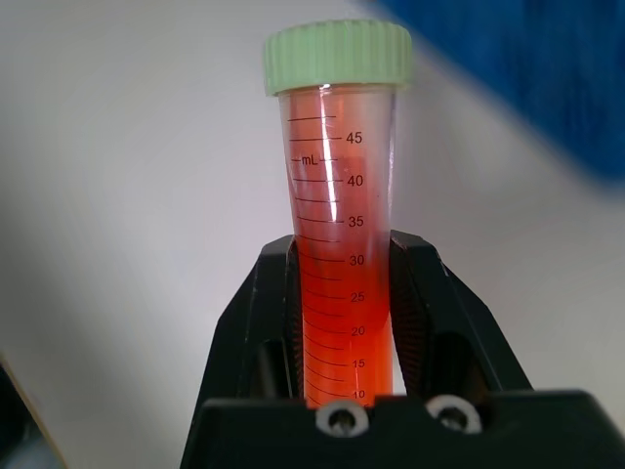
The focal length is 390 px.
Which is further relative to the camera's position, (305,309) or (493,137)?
(493,137)

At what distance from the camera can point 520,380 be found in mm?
61

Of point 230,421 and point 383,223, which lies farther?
point 383,223

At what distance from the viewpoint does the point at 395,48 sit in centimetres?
8.0

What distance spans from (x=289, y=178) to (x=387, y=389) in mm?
63

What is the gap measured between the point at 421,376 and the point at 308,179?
0.05 m

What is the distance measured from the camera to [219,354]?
63 millimetres

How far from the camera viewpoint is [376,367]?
0.10 meters

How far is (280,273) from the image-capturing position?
8.0 centimetres

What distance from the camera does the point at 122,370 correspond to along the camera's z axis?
0.549ft

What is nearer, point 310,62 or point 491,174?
point 310,62

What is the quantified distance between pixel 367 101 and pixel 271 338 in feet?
0.17

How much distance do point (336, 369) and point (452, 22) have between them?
13.9 cm

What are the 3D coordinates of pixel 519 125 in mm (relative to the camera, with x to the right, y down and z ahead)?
(84, -43, 155)

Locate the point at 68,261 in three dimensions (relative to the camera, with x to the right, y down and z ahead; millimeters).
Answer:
(-110, 13, 174)

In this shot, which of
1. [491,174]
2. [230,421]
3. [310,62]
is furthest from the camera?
[491,174]

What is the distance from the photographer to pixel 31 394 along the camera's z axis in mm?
170

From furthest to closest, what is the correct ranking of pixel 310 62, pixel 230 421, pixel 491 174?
pixel 491 174 > pixel 310 62 > pixel 230 421

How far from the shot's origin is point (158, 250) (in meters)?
0.17

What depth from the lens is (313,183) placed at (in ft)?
0.29

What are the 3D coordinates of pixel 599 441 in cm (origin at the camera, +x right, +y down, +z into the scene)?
(3.7, 2.7, 5.0)

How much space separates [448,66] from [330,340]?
12.4 centimetres

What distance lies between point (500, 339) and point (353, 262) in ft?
0.12
